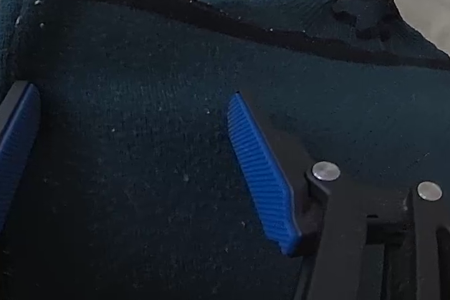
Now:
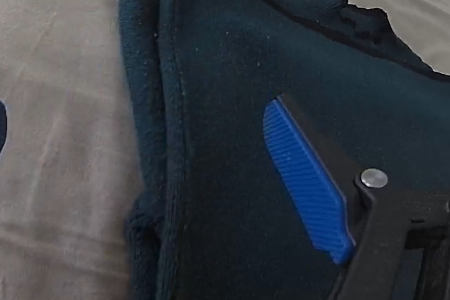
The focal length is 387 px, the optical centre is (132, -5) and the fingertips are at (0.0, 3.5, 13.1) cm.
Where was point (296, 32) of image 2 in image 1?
[273, 58]
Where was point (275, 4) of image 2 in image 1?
[230, 21]
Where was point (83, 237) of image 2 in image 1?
out of view
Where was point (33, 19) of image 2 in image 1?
out of view
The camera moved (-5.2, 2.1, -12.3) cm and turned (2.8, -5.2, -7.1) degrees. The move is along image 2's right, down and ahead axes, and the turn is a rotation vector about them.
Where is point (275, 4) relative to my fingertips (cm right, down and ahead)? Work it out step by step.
Same point in image 1: (230, 21)
Lens distortion: small
Corrected for the turn = (230, 21) rotated by (-2.8, 5.2, 7.1) degrees = (264, 56)
Parallax in y = 56 - 4 = 52 px
Pixels from centre = 56 - (-5) = 61 px
Depth = (focal length · move down - pixels from centre · move ahead) / parallax = (387 · 2.1 - 61 · (-12.3)) / 52 = (812.7 - (-750.3)) / 52 = 1563 / 52 = 30.1 cm
Right of the camera ≈ 11.7 cm
Down from the camera ≈ 0.7 cm
From the fingertips = (right, down, depth) - fingertips = (11.7, 0.7, 30.1) - (0.0, 3.5, 13.1) = (11.7, -2.8, 17.0) cm
Is that point where the fingertips would close? no
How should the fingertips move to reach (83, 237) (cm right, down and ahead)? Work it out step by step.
Same point in image 1: out of view, so can't triangulate
Depth by eye ≈ 13.6 cm
Right of the camera ≈ -2.1 cm
Down from the camera ≈ 10.0 cm
From the fingertips = (right, down, depth) - fingertips = (-2.1, 10.0, 13.6) - (0.0, 3.5, 13.1) = (-2.1, 6.5, 0.5) cm
Is that point where the fingertips would close? no
